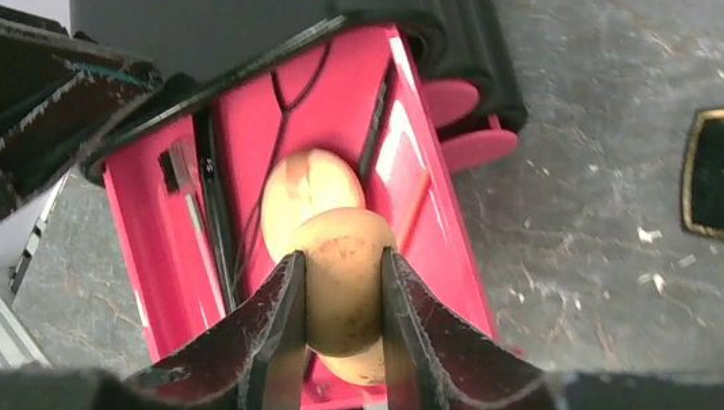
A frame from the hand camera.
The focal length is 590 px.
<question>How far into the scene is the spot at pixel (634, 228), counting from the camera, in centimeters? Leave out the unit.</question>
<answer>31.6</answer>
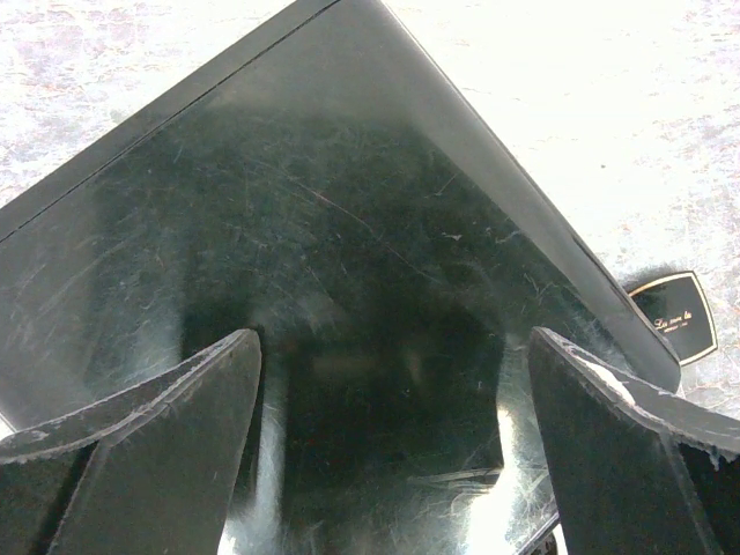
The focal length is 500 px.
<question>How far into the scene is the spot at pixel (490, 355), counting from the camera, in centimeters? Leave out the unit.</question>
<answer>16.3</answer>
